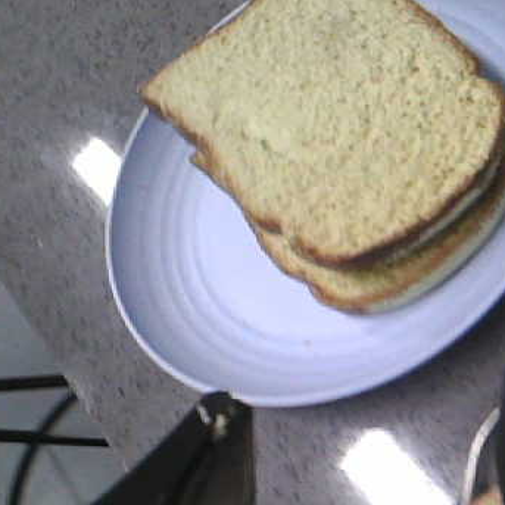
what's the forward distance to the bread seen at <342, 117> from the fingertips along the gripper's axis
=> Looks like 0.184 m.
